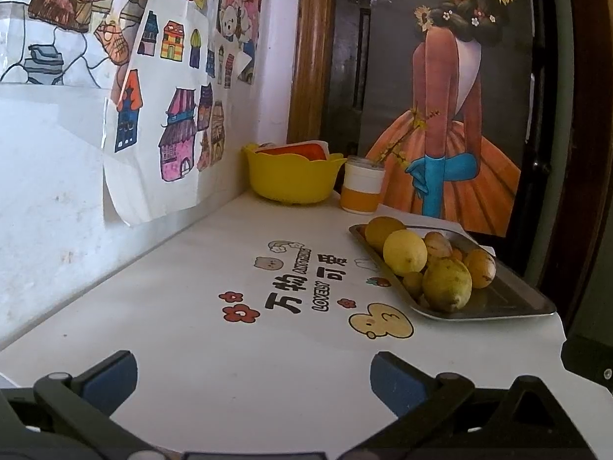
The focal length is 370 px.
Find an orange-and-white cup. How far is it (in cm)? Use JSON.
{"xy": [364, 177], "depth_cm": 67.3}
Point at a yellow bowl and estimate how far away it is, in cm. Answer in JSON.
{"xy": [290, 177], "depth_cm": 65.5}
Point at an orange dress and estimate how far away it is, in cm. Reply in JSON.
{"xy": [482, 202], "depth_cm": 103.4}
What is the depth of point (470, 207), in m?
1.043
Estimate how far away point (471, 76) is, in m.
0.884
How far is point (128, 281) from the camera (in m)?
0.332
